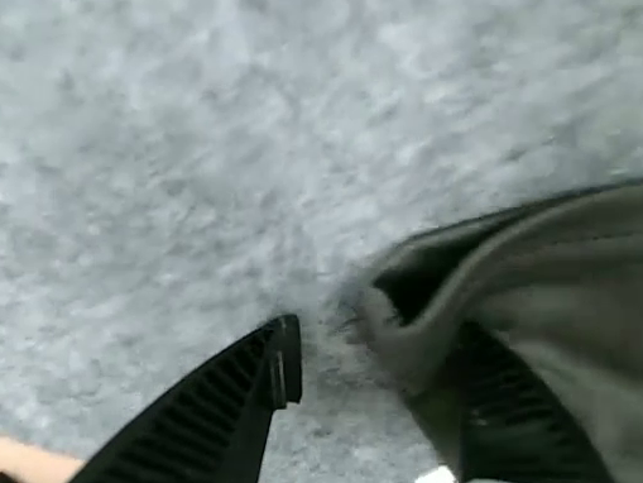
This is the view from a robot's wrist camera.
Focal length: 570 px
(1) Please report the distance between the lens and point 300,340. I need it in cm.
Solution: 11.8
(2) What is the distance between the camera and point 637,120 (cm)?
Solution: 9.2
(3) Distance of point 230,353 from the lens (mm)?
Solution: 110
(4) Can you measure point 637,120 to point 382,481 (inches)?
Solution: 4.1
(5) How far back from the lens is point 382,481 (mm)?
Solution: 147
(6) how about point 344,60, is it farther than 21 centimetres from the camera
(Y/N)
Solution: N
